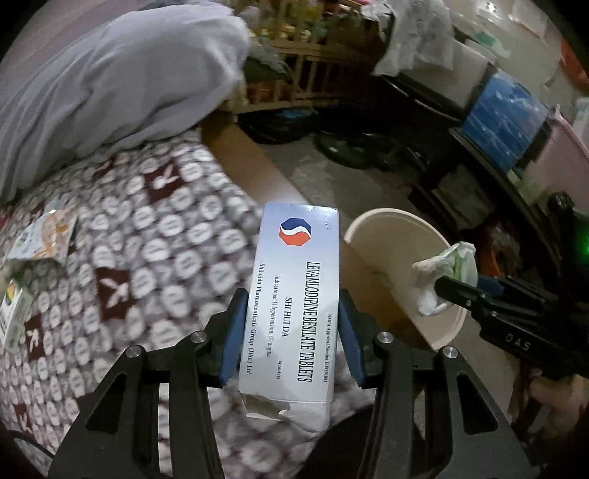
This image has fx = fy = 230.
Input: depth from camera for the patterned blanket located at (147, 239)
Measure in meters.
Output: 0.197 meters
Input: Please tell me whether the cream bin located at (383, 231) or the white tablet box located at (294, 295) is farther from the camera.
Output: the cream bin
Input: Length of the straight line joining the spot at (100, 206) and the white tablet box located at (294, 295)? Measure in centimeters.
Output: 27.3 centimeters
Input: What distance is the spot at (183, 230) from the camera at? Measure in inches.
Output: 8.3 inches
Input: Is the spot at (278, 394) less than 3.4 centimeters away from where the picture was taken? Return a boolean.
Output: false
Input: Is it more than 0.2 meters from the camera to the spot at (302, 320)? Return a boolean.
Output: false
